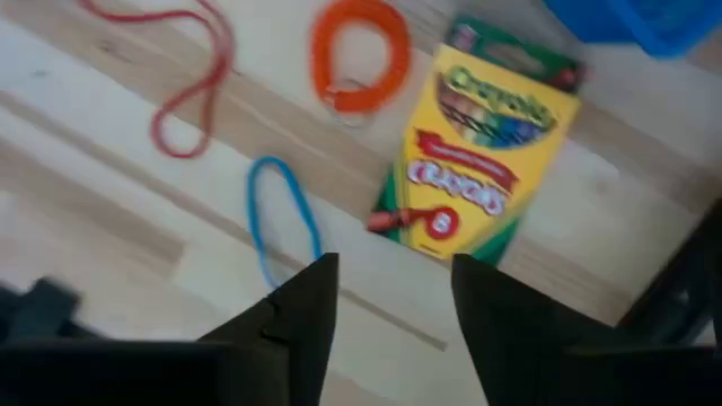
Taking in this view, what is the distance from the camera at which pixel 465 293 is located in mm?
94

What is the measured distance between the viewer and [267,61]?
184mm

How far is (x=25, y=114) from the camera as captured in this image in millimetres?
196

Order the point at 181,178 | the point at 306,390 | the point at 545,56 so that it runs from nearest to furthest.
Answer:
the point at 306,390, the point at 545,56, the point at 181,178

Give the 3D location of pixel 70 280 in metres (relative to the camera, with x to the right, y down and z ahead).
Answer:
(-0.173, 0.045, 0.215)

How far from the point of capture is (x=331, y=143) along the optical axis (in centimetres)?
19.1

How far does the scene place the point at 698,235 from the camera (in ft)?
0.61

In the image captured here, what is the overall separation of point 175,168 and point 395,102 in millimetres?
123

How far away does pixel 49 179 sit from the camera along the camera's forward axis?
20.3cm

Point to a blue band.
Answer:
[282,220]

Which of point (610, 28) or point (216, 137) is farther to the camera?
point (216, 137)

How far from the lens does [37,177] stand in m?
0.20

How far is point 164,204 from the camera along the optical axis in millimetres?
203

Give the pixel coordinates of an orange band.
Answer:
[361,51]

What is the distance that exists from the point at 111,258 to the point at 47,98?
92 millimetres

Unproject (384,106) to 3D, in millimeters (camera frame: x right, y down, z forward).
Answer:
(11, -50, 185)

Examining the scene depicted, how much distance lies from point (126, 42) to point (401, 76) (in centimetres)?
14.1

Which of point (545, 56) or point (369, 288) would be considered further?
point (369, 288)

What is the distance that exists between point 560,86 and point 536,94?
0.058ft
